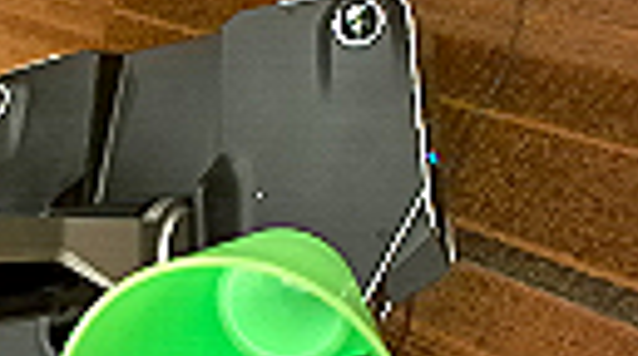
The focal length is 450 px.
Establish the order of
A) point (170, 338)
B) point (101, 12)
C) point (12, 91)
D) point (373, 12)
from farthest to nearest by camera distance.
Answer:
point (101, 12), point (12, 91), point (373, 12), point (170, 338)

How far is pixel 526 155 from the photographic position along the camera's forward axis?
0.68 m

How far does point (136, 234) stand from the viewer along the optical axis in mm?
457

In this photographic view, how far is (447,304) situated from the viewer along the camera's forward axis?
26.96 inches

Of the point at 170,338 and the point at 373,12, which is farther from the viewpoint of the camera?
the point at 373,12

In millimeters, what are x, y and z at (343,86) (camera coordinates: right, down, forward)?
(26, -97, 473)

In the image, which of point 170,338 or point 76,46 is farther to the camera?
point 76,46

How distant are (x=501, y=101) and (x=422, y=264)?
1.246 ft

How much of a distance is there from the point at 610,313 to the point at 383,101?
1.543 ft

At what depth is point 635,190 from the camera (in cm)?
64.6

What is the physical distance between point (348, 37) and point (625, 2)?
1.585 feet

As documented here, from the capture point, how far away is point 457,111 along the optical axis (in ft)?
2.35

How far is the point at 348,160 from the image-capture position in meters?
0.46

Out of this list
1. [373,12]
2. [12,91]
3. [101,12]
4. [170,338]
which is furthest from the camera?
[101,12]

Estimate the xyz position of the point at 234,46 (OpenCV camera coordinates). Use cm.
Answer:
(-9.9, -15.4, 52.4)

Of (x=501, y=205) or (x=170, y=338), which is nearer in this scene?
(x=170, y=338)

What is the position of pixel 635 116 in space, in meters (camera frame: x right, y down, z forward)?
(0.456, -0.089, 0.659)

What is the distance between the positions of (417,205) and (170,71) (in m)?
0.36

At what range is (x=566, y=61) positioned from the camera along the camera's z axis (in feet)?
2.26

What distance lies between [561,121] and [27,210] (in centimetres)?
76.3

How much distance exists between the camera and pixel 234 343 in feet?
0.59

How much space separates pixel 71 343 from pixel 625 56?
78.9 cm

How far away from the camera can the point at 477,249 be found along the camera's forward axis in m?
0.68
